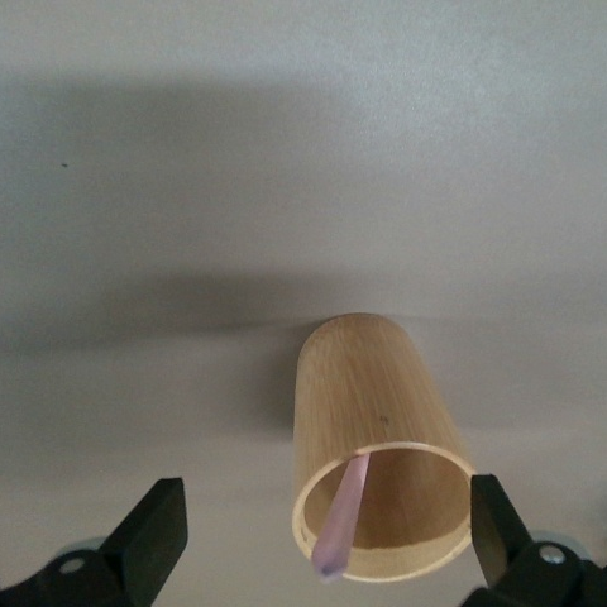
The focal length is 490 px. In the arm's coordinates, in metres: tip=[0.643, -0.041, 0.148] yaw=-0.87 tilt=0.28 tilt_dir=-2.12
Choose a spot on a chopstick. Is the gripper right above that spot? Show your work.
Chopstick: pixel (342, 519)
Going straight down, the gripper lands at: (319, 312)
Gap right in the picture: about 0.003 m
Gap up in the picture: about -0.024 m
Picture right, in the arm's axes = (cos(yaw), sin(yaw)) = (cos(-0.87), sin(-0.87)) = (0.645, -0.764)
Picture up, in the arm's axes = (-sin(yaw), cos(yaw)) = (0.764, 0.645)
Move = gap right * picture right + gap up * picture up = 0.003 * (0.645, -0.764) + (-0.024) * (0.764, 0.645) = (-0.016, -0.018) m
Goal = tip + move = (0.643, -0.041) + (-0.016, -0.018) = (0.627, -0.059) m
Length of the move = sqrt((-0.016)^2 + (-0.018)^2) = 0.024 m
Lined up (within 0.02 m)? 0.024 >= 0.02, so no
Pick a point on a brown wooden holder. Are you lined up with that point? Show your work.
Brown wooden holder: pixel (378, 436)
Going straight down, the gripper lands at: (319, 312)
Gap right in the picture: about 0.020 m
Gap up in the picture: about -0.005 m
Picture right, in the arm's axes = (cos(yaw), sin(yaw)) = (cos(-0.87), sin(-0.87)) = (0.645, -0.764)
Picture up, in the arm's axes = (-sin(yaw), cos(yaw)) = (0.764, 0.645)
Move = gap right * picture right + gap up * picture up = 0.020 * (0.645, -0.764) + (-0.005) * (0.764, 0.645) = (0.009, -0.019) m
Goal = tip + move = (0.643, -0.041) + (0.009, -0.019) = (0.652, -0.060) m
Length of the move = sqrt(0.009^2 + (-0.019)^2) = 0.021 m
Lined up (within 0.02 m)? 0.021 >= 0.02, so no
